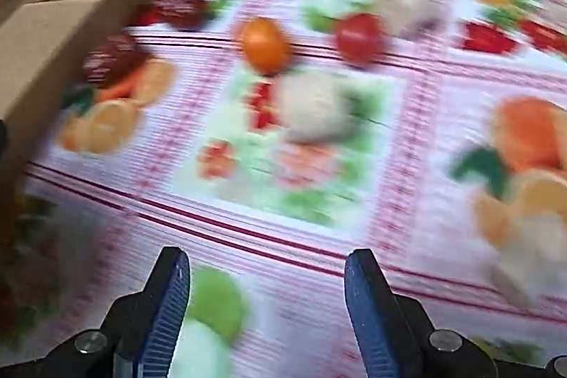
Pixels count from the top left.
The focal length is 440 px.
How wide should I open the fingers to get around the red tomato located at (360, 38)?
1.1 in

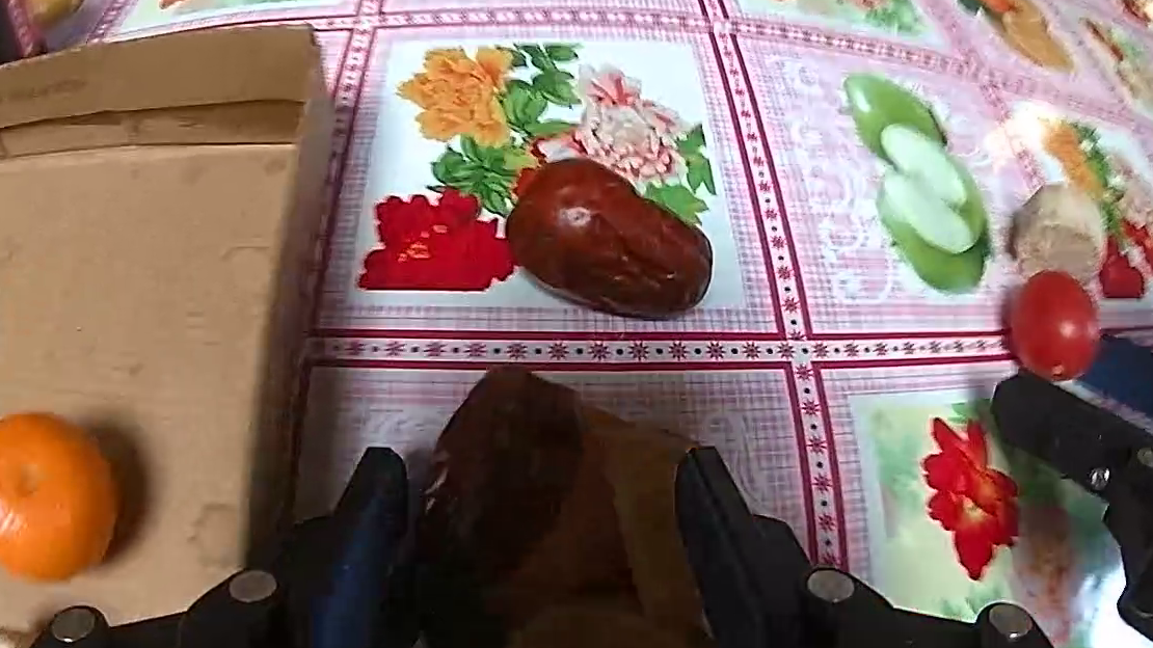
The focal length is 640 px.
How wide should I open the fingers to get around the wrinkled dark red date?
1.1 in

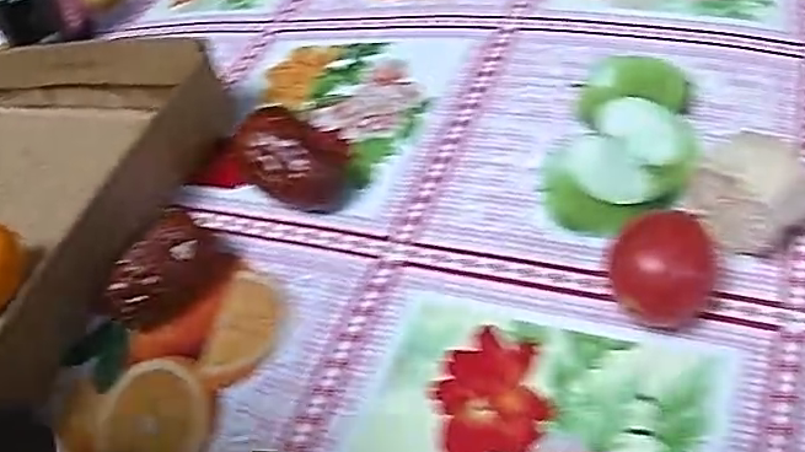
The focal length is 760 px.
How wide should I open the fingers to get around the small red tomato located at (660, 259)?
1.1 in

